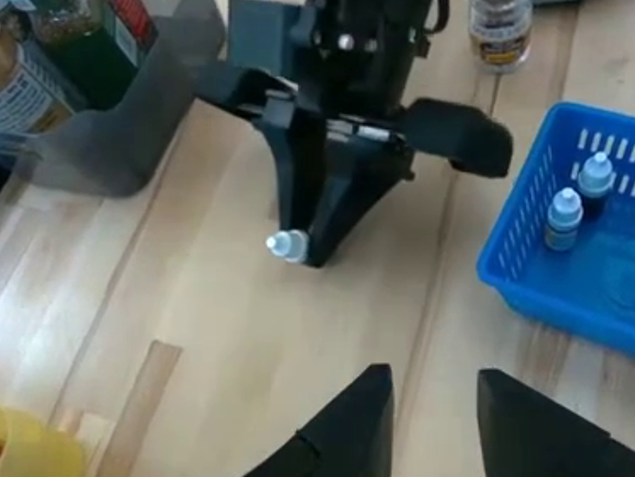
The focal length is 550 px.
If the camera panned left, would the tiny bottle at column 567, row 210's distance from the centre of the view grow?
Yes
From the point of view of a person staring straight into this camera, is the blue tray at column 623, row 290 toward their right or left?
Left
